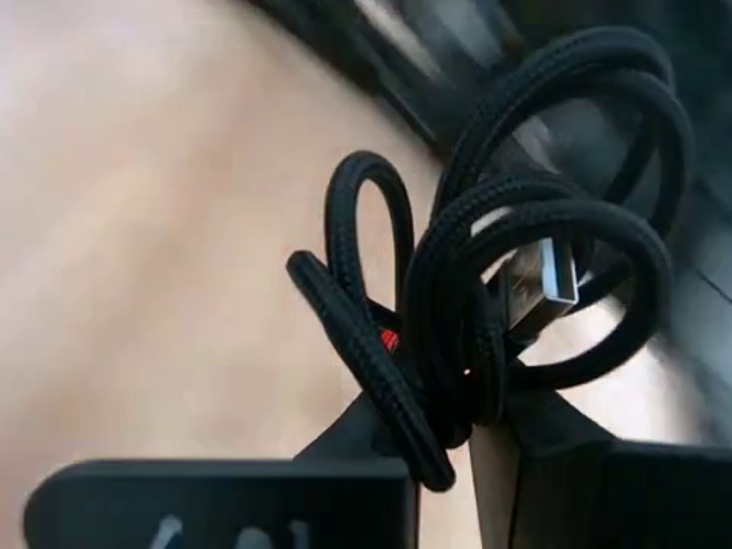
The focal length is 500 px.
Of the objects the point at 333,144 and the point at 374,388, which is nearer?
the point at 374,388

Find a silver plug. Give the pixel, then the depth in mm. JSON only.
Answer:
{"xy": [548, 287], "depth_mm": 82}

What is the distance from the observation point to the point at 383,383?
0.260 feet

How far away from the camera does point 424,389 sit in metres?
0.090

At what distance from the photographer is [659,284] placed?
0.270 feet

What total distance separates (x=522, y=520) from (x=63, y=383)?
0.202 m

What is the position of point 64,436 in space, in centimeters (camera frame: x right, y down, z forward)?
(-11.8, 6.4, 19.6)

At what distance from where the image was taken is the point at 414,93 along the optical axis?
446 mm

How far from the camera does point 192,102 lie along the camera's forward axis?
317mm

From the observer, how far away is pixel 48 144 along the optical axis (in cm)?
24.9

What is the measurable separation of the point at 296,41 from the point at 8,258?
0.942ft

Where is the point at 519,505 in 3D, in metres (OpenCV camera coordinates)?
(0.020, 0.031, 0.064)

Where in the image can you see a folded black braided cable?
[502, 275]

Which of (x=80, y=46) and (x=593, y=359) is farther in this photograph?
(x=80, y=46)

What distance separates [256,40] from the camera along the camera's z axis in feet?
1.259

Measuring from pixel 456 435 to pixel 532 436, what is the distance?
26 mm

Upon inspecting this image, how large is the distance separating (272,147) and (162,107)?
71 millimetres

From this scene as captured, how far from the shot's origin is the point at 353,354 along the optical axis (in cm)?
8.1

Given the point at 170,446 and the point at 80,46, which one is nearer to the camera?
the point at 170,446
